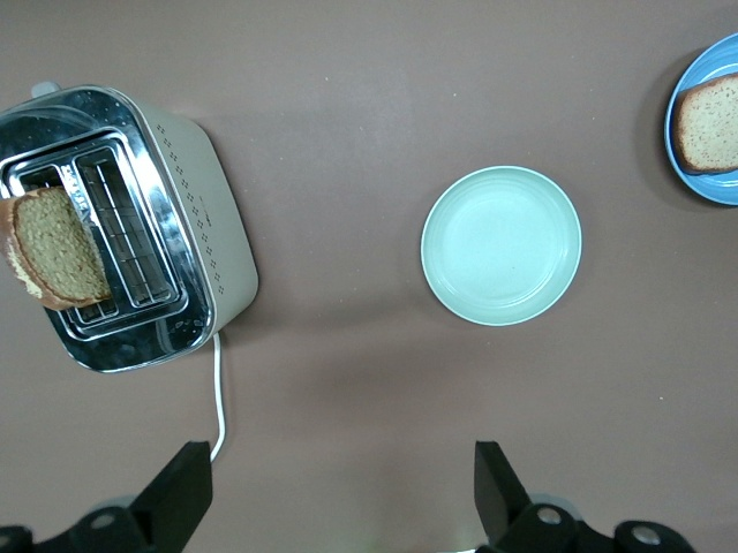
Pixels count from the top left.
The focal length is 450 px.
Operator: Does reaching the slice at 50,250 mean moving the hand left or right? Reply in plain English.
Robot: Compared with the jaws, the slice at 50,250 is off to the left.
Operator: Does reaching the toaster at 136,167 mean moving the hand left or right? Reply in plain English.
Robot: Compared with the jaws, the toaster at 136,167 is off to the left.
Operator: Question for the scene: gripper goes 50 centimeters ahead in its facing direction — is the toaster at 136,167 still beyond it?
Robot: no
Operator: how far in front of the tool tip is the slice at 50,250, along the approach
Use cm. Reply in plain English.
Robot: The gripper's remaining advance to be level with the slice at 50,250 is 21.5 centimeters.
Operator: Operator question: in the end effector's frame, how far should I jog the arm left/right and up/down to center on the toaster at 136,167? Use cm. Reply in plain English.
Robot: The alignment correction needed for the toaster at 136,167 in the gripper's own frame is 19.4 centimeters to the left and 14.1 centimeters up.
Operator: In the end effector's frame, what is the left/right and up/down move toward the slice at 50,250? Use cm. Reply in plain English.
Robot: In the gripper's frame, pointing the fingers straight at the slice at 50,250 calls for a shift of 26.2 centimeters to the left and 7.0 centimeters up.
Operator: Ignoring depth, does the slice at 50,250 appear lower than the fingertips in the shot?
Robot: No.
